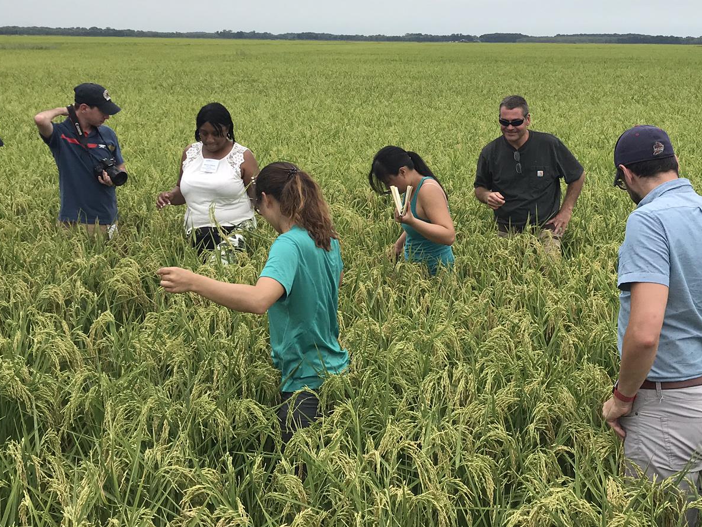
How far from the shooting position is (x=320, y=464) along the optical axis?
2.35 metres

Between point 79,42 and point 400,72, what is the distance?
194 ft

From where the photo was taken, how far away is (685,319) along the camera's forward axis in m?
2.25

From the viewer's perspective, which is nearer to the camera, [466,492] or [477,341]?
[466,492]

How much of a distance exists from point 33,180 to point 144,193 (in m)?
1.81

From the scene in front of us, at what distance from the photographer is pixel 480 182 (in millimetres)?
5693

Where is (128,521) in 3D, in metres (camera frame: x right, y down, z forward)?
(-0.78, 0.91, 2.14)

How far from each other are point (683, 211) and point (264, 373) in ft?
6.79

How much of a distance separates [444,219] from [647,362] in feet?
7.58

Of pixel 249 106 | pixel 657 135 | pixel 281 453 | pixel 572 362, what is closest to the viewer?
pixel 657 135

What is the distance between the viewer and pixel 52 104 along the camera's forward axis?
17954 mm

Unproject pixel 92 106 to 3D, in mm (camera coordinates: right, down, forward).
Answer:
(-2124, -1290, 4971)

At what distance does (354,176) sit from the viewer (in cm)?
861

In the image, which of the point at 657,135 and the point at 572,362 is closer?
the point at 657,135

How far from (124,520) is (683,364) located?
212 cm

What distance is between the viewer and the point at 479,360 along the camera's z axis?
3.25 metres

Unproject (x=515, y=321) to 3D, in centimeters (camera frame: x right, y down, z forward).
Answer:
(101, 36, 380)

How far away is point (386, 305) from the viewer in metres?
4.27

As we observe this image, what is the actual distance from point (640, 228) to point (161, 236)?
4.64m

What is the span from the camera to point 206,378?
3308mm

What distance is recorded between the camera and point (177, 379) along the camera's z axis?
3.07 m

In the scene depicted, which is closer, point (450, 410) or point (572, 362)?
point (450, 410)

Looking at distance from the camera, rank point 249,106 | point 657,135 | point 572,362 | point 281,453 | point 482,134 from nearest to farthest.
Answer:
point 657,135, point 281,453, point 572,362, point 482,134, point 249,106
